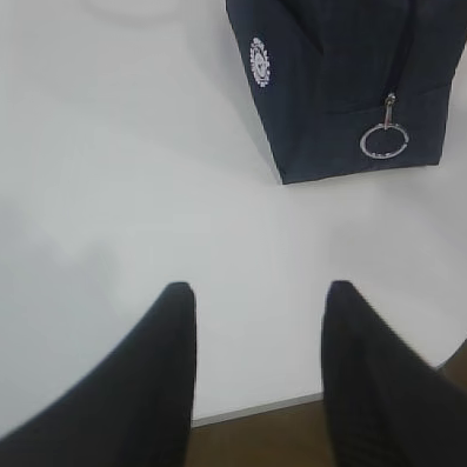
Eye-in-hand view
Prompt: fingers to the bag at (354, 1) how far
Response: 22.7 centimeters

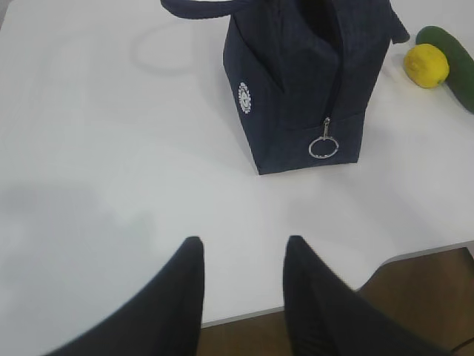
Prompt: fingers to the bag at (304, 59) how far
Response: 22.7 centimeters

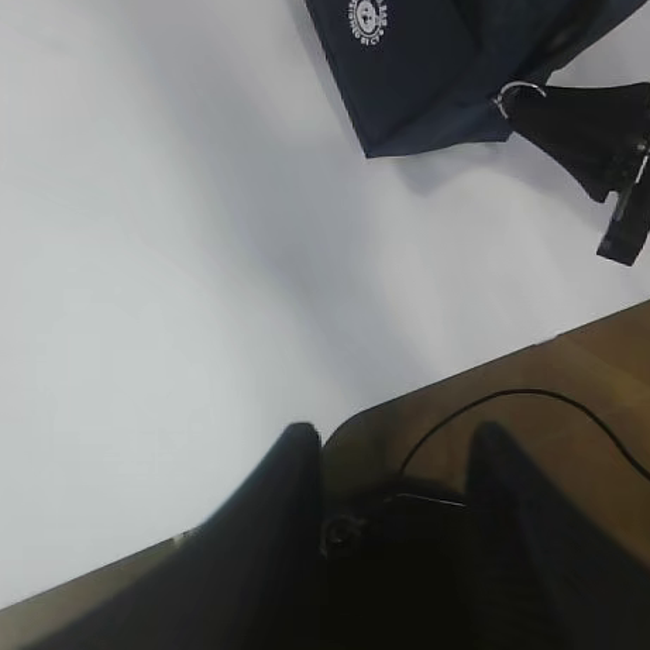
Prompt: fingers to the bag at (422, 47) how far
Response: 32.7 centimeters

